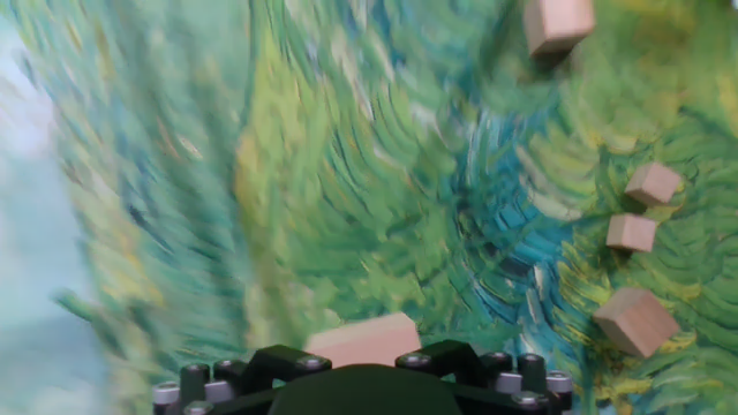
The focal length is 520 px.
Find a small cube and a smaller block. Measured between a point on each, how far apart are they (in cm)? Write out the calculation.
Small cube: at (557, 19), depth: about 32.2 cm
Smaller block: at (654, 180), depth: about 32.9 cm
Offset in the image plane: about 11.7 cm
Depth offset = 32.9 - 32.2 = 0.7 cm
Total distance = sqrt(offset in the image plane^2 + depth offset^2) = sqrt(11.7^2 + 0.7^2) = 11.7 cm
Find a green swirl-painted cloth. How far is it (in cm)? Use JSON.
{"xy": [337, 167], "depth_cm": 33.6}
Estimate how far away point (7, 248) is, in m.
0.319
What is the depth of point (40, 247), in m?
0.321
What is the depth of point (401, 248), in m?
0.335
